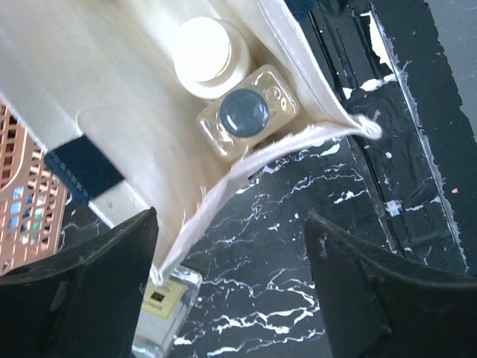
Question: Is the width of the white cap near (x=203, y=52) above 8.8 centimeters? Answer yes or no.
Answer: no

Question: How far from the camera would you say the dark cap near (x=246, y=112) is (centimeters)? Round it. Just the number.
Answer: 21

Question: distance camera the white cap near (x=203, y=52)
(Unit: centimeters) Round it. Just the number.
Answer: 23

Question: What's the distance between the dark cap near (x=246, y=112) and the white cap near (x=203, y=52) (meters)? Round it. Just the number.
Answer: 0.06

